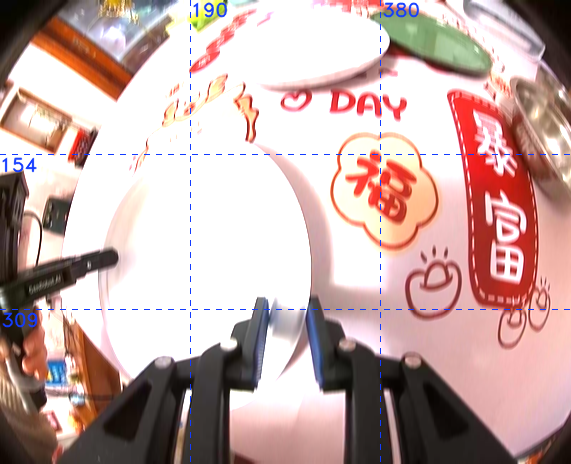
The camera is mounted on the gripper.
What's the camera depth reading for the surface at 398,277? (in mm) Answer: 129 millimetres.
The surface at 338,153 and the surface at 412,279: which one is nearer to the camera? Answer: The surface at 412,279.
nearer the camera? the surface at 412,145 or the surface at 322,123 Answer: The surface at 412,145.
